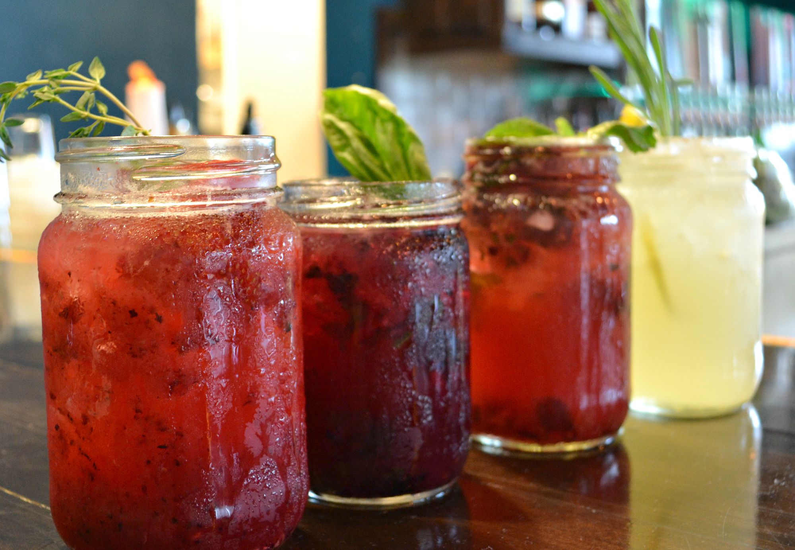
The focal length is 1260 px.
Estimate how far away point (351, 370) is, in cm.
47.8
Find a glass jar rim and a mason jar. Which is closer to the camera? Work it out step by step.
Glass jar rim: at (165, 168), depth ≈ 42.7 cm
Mason jar: at (384, 339), depth ≈ 47.7 cm
Depths: 42.7 < 47.7
Answer: glass jar rim
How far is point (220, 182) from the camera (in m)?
0.434
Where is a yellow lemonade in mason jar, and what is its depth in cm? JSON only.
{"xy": [695, 276], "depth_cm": 58.3}
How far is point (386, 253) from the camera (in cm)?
47.8
